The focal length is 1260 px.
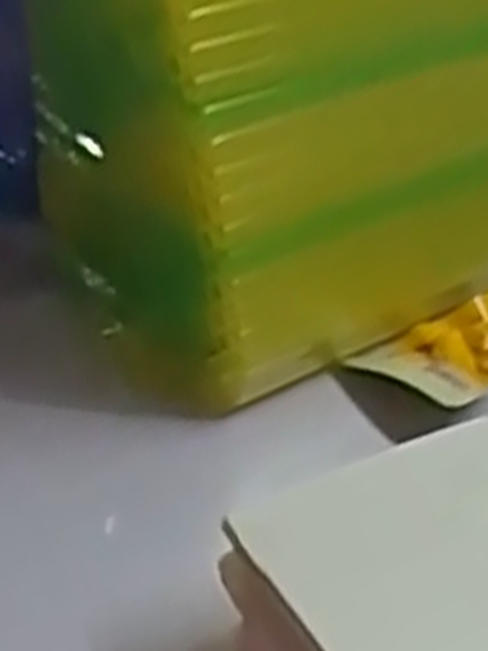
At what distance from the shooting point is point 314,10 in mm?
539

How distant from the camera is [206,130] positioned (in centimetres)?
52.7

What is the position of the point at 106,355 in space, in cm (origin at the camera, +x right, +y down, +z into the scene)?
(-6.8, 1.5, 61.9)

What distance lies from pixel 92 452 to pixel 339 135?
18.3cm

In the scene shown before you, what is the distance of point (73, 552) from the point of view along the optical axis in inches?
20.65

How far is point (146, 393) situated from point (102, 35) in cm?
16.9

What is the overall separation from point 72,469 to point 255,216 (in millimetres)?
142

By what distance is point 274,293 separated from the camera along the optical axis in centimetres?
57.6

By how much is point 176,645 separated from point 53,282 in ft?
0.769

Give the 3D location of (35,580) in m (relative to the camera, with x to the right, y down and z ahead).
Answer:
(-0.085, 0.104, 0.510)

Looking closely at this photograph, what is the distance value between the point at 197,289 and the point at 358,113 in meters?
0.108

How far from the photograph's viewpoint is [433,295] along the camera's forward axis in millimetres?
644

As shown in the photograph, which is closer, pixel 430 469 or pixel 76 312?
pixel 430 469

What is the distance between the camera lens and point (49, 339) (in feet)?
2.082

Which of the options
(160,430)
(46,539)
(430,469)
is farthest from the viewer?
(160,430)

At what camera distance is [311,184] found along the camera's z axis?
22.49 inches

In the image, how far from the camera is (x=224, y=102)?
524 mm

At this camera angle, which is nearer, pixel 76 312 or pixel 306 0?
pixel 306 0

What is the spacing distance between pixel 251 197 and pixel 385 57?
0.304 feet

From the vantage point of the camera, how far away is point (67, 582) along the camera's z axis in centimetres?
51.1

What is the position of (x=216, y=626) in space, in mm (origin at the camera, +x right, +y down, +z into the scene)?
(-11, 118, 498)

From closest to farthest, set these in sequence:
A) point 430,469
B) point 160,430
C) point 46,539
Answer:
point 430,469 < point 46,539 < point 160,430

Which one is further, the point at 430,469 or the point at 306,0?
the point at 306,0
